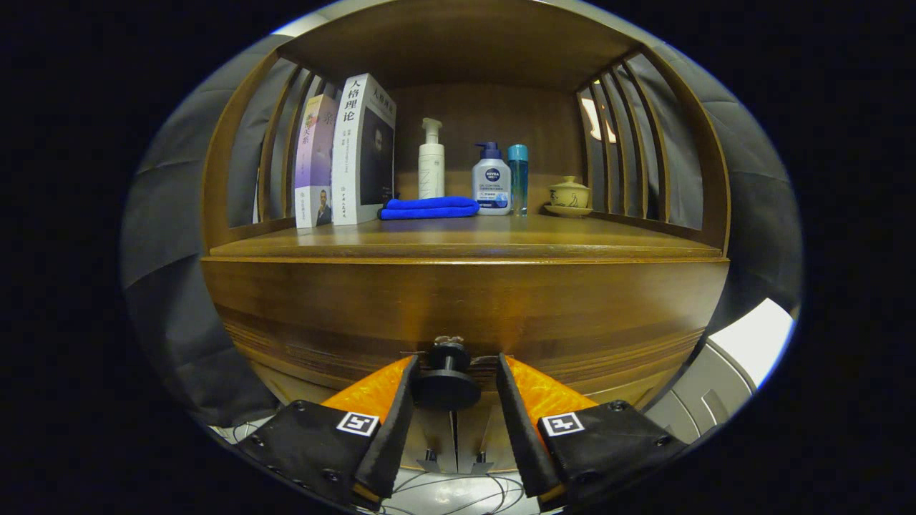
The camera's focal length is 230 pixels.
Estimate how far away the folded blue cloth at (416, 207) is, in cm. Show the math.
Physical size ≈ 13.4 cm
Endpoints: (381, 209), (479, 206)
Size in pixels = sqrt((479 - 381)^2 + (209 - 206)^2) = 98 px
Distance = focal length * physical size / size in pixels = 230 * 13.4 / 98 = 31.4 cm
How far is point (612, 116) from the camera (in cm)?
26.0
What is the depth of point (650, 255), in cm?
12.4
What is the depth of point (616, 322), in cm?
13.5
